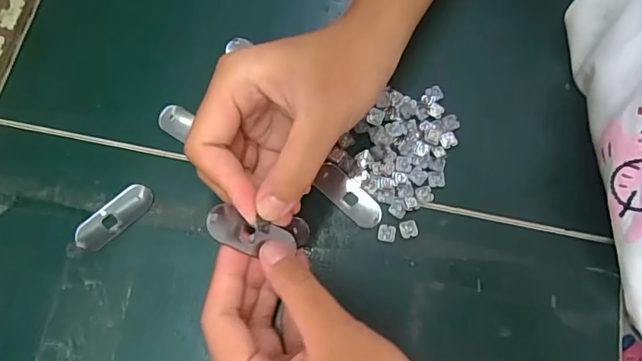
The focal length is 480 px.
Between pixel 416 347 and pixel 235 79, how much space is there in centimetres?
17.7

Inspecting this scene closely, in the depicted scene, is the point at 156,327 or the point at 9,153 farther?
the point at 9,153

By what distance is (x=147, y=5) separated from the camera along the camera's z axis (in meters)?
0.33

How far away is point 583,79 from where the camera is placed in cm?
30.4

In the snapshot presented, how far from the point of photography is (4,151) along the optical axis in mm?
296

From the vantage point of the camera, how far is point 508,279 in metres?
0.28

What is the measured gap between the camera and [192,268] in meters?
0.28

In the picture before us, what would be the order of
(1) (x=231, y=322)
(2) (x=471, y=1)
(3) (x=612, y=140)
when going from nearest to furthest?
(1) (x=231, y=322) < (3) (x=612, y=140) < (2) (x=471, y=1)

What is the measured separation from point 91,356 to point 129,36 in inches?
7.96

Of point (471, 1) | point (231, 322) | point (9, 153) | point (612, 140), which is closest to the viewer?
point (231, 322)

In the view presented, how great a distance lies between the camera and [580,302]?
0.28 m

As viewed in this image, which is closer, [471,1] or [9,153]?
[9,153]

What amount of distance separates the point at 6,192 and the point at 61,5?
0.13 m

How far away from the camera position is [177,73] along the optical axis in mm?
314

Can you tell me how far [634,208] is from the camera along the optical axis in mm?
257

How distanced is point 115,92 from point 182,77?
43mm

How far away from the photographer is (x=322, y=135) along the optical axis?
21.3cm

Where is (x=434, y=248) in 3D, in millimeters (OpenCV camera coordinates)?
(68, 40, 285)

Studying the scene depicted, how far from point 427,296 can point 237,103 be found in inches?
6.14

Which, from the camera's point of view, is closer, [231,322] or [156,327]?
[231,322]

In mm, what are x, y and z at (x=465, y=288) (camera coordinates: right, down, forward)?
(85, 63, 280)

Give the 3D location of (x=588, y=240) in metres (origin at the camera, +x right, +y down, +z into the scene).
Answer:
(0.163, 0.037, 0.292)

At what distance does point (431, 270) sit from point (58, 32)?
0.29 m
